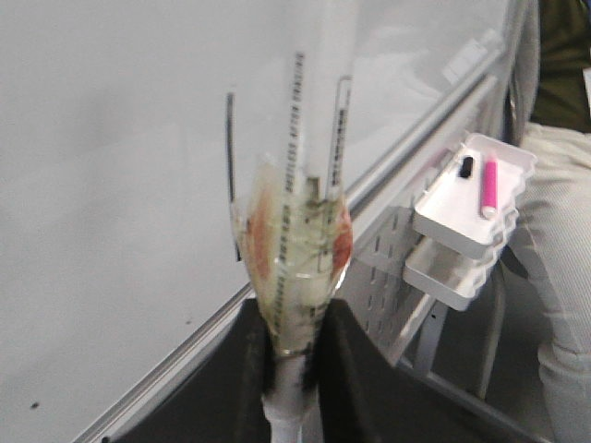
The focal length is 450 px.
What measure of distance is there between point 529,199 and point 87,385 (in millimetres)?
671

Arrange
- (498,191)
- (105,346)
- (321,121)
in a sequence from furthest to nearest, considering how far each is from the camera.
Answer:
1. (498,191)
2. (105,346)
3. (321,121)

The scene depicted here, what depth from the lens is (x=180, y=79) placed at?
0.179 m

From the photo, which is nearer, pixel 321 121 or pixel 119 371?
pixel 321 121

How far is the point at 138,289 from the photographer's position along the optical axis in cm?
21.0

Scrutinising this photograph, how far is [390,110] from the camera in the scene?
12.74 inches

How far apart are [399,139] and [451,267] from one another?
0.231 meters

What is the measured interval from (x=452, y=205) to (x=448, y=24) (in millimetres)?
206

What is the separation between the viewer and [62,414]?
0.679 feet

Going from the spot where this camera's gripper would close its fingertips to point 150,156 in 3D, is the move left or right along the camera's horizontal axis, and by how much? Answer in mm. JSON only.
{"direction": "left", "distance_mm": 58}

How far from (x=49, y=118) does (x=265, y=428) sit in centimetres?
11.5

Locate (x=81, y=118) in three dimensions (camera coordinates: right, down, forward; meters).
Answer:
(-0.073, -0.029, 0.156)

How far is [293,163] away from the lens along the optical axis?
0.094 m

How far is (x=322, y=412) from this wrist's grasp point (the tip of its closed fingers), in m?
0.020

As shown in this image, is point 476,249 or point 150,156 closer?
point 150,156

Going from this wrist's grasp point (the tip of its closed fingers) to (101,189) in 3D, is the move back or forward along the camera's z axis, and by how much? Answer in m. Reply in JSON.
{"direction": "forward", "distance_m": 0.057}

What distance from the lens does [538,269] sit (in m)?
0.644

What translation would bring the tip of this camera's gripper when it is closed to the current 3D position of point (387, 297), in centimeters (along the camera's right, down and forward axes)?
(10.6, 7.6, 40.9)

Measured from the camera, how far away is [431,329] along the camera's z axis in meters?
0.849

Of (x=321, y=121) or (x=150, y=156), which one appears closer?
(x=321, y=121)

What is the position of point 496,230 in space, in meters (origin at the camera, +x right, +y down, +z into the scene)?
(0.205, 0.028, 0.470)

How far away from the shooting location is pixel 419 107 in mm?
367

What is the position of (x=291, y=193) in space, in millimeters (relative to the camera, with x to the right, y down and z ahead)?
(-1, -2, 96)

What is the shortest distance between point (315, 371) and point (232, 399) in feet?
0.142

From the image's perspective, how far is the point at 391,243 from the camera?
1.493 feet

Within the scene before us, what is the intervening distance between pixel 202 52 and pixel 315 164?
4.37 inches

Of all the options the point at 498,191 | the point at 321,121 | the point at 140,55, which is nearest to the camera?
the point at 321,121
